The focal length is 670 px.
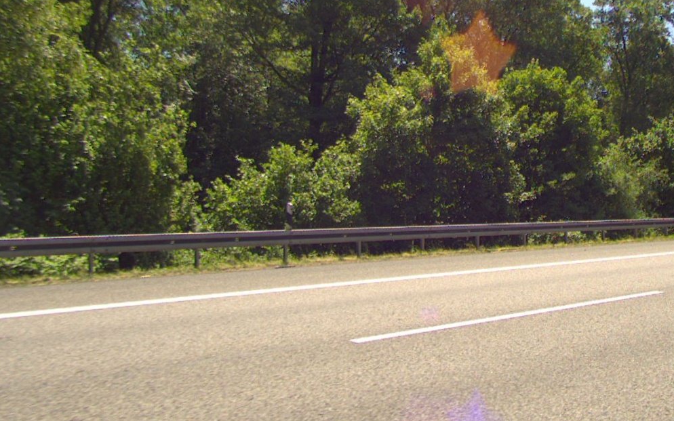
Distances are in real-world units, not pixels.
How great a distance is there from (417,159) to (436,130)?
1.99 m

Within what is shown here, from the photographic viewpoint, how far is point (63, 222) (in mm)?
16523

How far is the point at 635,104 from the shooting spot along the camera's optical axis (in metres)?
64.1

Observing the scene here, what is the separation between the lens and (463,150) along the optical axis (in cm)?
2585

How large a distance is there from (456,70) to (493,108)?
1846mm

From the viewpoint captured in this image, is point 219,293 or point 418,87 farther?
point 418,87

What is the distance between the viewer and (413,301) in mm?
9166

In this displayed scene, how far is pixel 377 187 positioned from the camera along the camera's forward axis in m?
22.6

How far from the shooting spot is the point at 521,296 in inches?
373

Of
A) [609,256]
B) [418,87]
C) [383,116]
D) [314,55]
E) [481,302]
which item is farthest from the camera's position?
[314,55]

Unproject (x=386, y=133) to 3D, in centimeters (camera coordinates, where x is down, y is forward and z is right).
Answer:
(-245, 2215, 167)

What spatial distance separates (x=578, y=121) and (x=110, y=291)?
71.5ft

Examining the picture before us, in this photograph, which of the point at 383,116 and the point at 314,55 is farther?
the point at 314,55

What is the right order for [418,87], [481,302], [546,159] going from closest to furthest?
[481,302] < [418,87] < [546,159]

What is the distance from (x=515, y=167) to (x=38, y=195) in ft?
50.4

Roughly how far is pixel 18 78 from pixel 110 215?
3.44 m

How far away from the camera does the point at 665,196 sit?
29.8 metres

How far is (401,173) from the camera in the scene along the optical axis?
868 inches

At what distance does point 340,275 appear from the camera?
1220 cm

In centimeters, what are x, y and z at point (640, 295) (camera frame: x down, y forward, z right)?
(121, 950, 449)

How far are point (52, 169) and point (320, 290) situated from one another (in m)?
8.16

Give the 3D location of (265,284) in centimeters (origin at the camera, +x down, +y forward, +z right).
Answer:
(114, 1115, -112)

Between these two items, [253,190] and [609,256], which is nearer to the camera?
[609,256]
